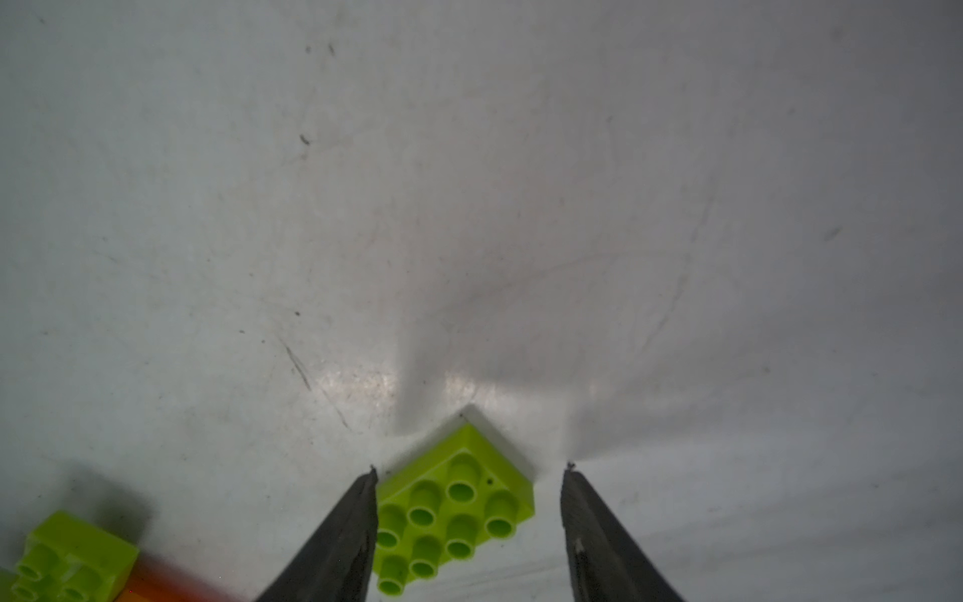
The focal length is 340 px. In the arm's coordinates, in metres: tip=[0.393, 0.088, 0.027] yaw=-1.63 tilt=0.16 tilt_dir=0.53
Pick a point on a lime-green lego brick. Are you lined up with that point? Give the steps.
Lime-green lego brick: pixel (456, 500)
Where the gripper would land: (474, 488)
Offset right in the picture: about -0.006 m
Offset up in the picture: about -0.003 m
Picture right, in the arm's axes = (cos(yaw), sin(yaw)) = (cos(-1.63), sin(-1.63)) = (-0.059, -0.998)
Picture up, in the arm's axes = (-sin(yaw), cos(yaw)) = (0.998, -0.059)
Move = offset right * picture right + offset up * picture up = -0.006 * (-0.059, -0.998) + (-0.003) * (0.998, -0.059) = (-0.003, 0.006) m
Goal = tip + move = (0.393, 0.088) + (-0.003, 0.006) = (0.390, 0.094) m
Distance to move = sqrt((-0.003)^2 + 0.006^2) = 0.007 m
Lined up (within 0.02 m)? 0.007 < 0.02, so yes
